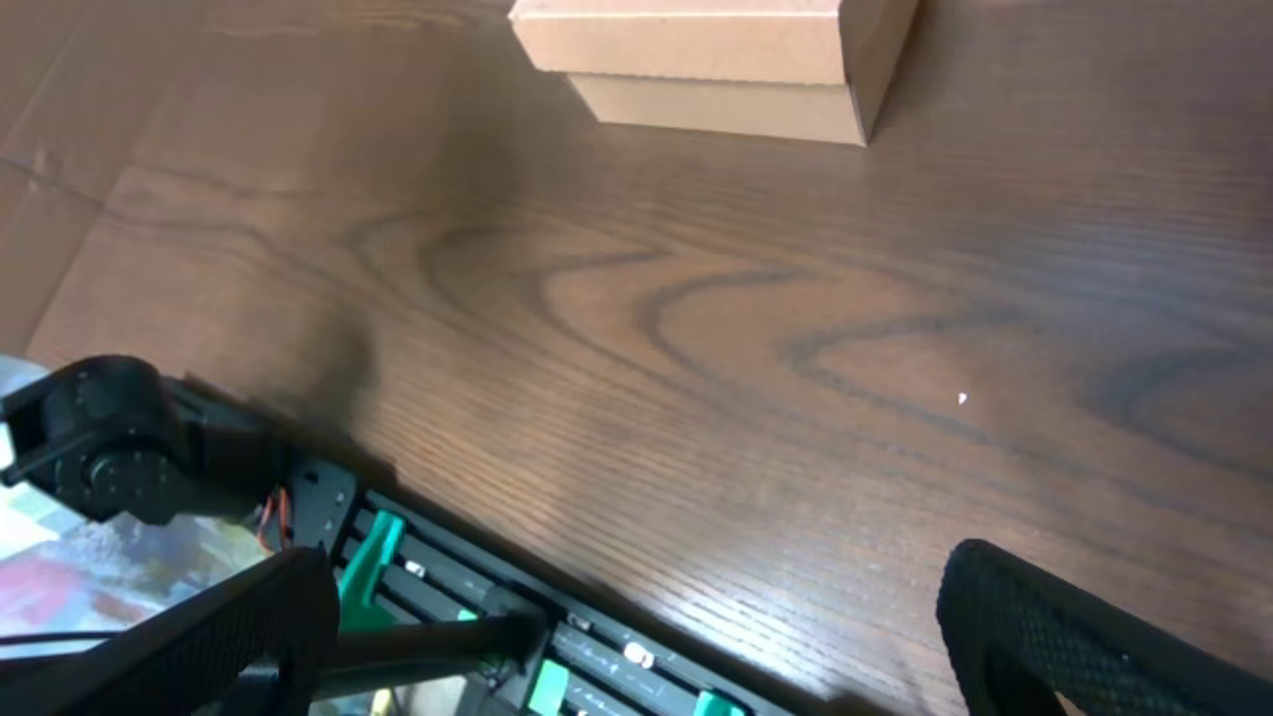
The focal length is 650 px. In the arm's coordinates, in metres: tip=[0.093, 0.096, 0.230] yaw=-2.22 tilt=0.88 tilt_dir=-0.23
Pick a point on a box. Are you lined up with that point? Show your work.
Box: at (770, 68)
Going straight down, the gripper lands at: (863, 594)
Offset right in the image ~ -0.005 m
Offset up in the image ~ 0.248 m
Image right, in the arm's axes = (cos(yaw), sin(yaw)) = (cos(-2.22), sin(-2.22)) = (-0.605, -0.797)
Image up, in the arm's axes = (-sin(yaw), cos(yaw)) = (0.797, -0.605)
Move = offset right * image right + offset up * image up = -0.005 * (-0.605, -0.797) + 0.248 * (0.797, -0.605) = (0.201, -0.146) m
New position = tip + move = (0.093, 0.096) + (0.201, -0.146) = (0.294, -0.050) m
Distance to move = sqrt(0.201**2 + (-0.146)**2) = 0.248 m
Lined up (within 0.02 m)? 0.248 >= 0.02, so no
